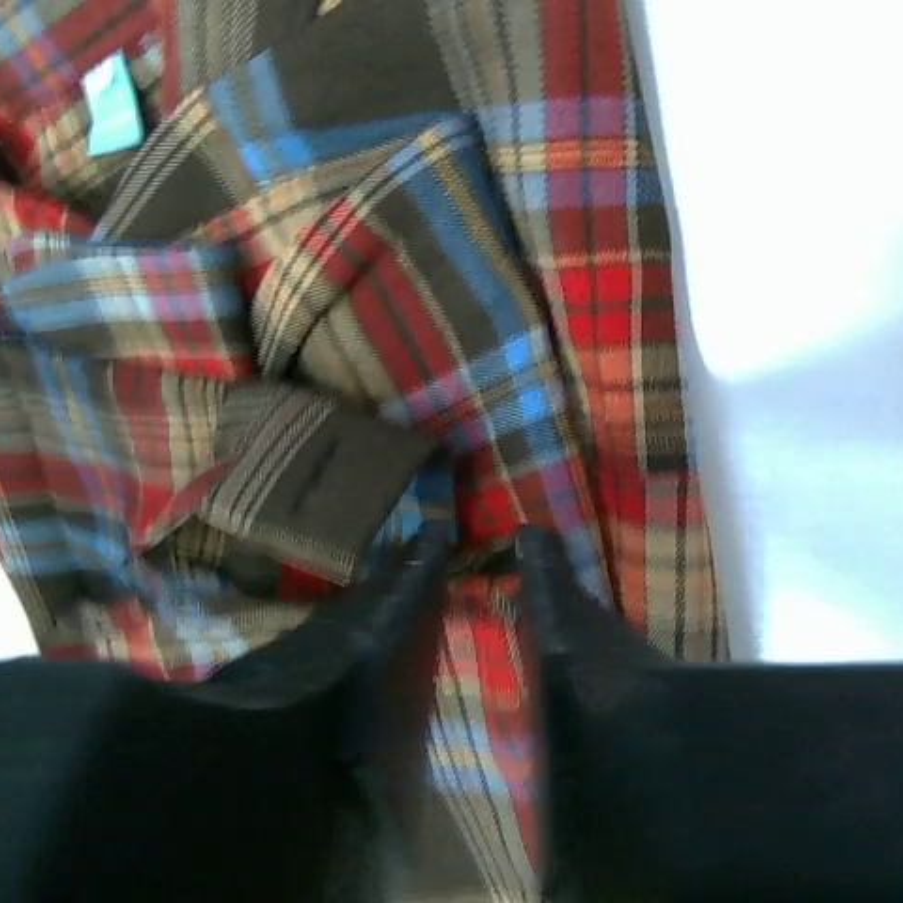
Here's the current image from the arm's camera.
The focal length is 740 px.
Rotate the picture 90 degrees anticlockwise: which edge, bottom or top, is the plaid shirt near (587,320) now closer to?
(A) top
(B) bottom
(A) top
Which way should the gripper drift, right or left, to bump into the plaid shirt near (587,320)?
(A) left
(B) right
(B) right
